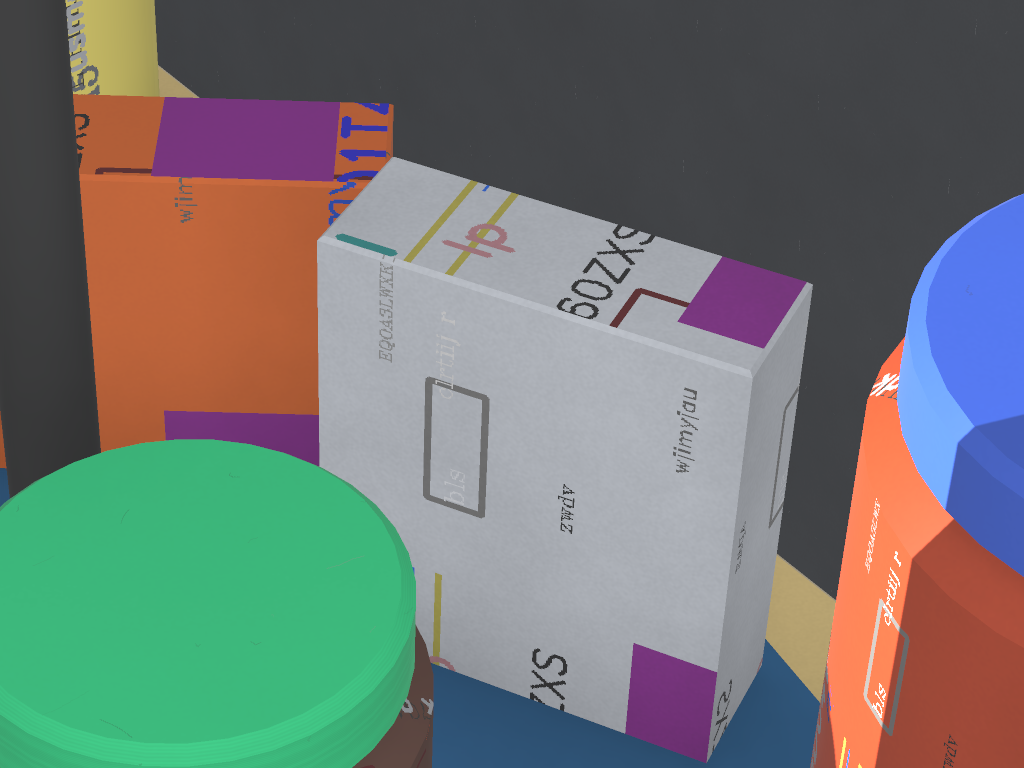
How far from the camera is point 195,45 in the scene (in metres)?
1.267

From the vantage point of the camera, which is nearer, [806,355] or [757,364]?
[757,364]

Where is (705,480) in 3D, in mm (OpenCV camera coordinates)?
(31, 15, 436)

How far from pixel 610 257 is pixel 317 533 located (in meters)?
0.093

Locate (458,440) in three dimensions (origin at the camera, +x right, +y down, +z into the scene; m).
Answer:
(-0.009, 0.009, 0.455)

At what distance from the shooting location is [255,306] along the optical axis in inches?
19.75

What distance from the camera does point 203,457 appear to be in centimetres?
38.0

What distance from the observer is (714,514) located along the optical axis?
43.9 cm

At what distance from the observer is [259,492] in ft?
1.228

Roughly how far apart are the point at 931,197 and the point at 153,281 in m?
0.456

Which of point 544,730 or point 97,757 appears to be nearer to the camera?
point 97,757

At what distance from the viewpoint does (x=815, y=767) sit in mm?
393

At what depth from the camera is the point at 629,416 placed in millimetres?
435

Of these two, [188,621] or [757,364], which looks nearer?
[188,621]

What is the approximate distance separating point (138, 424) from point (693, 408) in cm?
13.6

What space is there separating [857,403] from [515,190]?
0.193 metres

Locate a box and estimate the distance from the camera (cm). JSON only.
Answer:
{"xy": [565, 443], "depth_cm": 44.4}

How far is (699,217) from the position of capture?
3.313 ft
